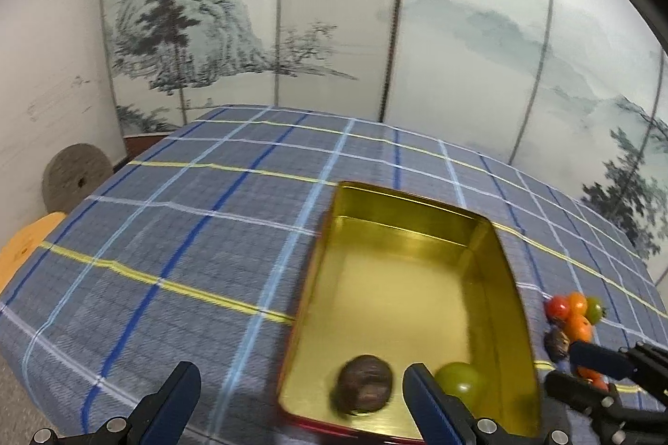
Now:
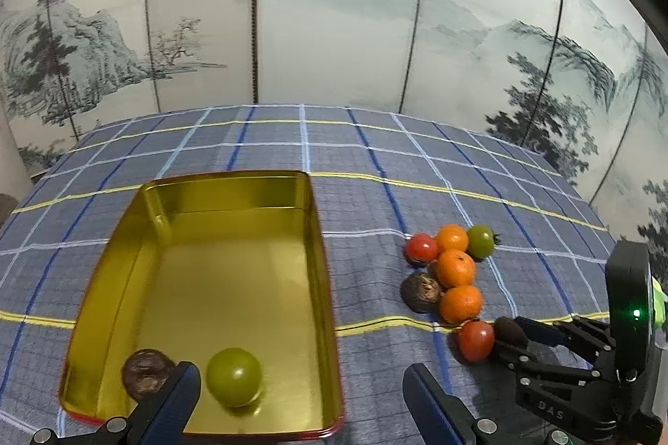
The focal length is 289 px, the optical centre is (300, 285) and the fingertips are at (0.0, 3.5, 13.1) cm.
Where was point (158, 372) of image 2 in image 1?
[384, 381]
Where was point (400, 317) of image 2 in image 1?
[546, 362]
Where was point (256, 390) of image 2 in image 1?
[477, 406]
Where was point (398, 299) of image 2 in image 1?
[542, 347]
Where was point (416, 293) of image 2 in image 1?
[557, 345]
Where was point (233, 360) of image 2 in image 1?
[458, 375]
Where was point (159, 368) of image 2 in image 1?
[385, 376]
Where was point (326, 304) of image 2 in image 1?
[514, 342]
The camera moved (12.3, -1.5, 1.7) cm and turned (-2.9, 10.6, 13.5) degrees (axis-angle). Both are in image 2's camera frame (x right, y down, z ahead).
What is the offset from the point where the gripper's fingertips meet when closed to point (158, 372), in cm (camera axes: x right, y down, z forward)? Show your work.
Same point in image 1: (384, 381)
Lens distortion: too large to triangulate
Estimated depth ≈ 16.2 cm
Right of the camera ≈ -9.0 cm
Down from the camera ≈ 5.5 cm
From the fingertips = (right, down, depth) - fingertips = (-9.0, 5.5, 16.2) - (0.0, 3.5, 13.1) = (-9.0, 2.0, 3.1) cm
If I closed now, would that point be between the fingertips? no
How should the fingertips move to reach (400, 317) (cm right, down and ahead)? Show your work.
Same point in image 1: (546, 362)
Lens distortion: too large to triangulate
Estimated depth ≈ 21.6 cm
Right of the camera ≈ 7.9 cm
Down from the camera ≈ 2.5 cm
From the fingertips = (right, down, depth) - fingertips = (7.9, 2.5, 21.6) - (0.0, 3.5, 13.1) = (7.9, -1.0, 8.5) cm
If I closed now, would that point be between the fingertips? no
